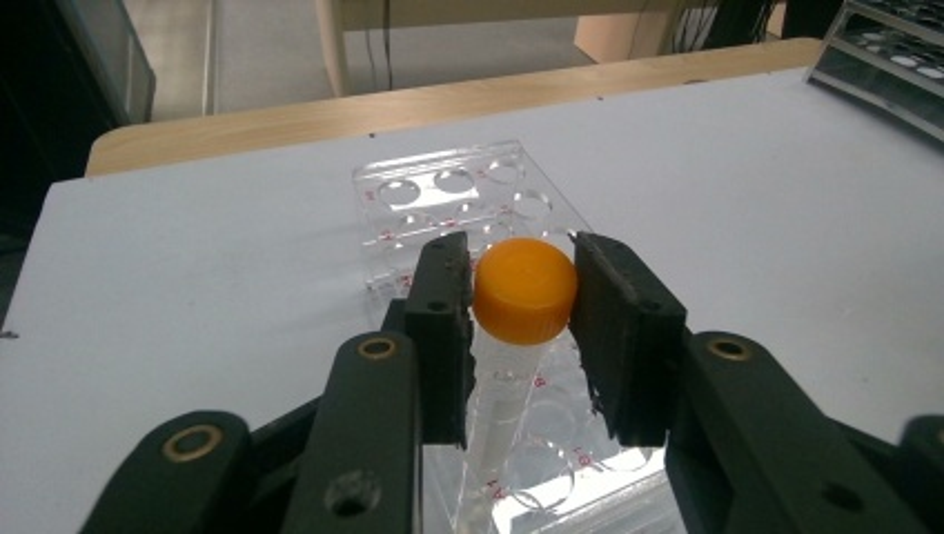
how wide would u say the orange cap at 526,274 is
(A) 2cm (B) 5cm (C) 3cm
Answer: (A)
